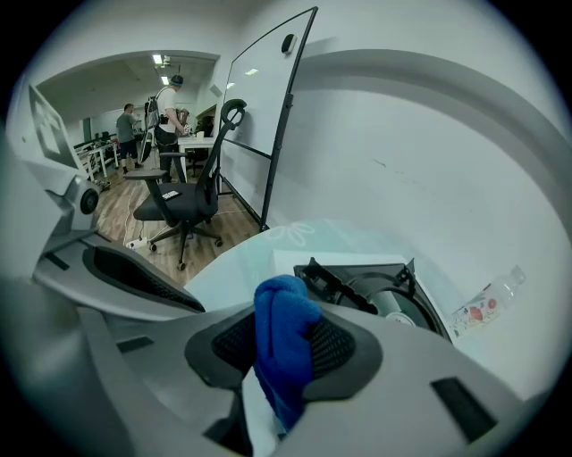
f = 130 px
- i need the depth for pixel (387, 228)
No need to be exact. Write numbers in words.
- Fifty-six centimetres
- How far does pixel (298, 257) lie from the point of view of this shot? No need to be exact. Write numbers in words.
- Sixteen centimetres
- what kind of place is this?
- an office or lab room
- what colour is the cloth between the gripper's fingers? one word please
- blue
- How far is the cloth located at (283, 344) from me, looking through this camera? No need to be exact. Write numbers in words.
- Seven centimetres
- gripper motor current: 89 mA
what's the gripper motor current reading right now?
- the gripper motor current is 89 mA.
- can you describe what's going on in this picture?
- a grey gripper with black pads is holding a bunched-up cloth over a light table, with a dark device and a clear plastic bottle nearby. behind it there's a black office chair and a whiteboard on a stand. two people are standing further back in the room.
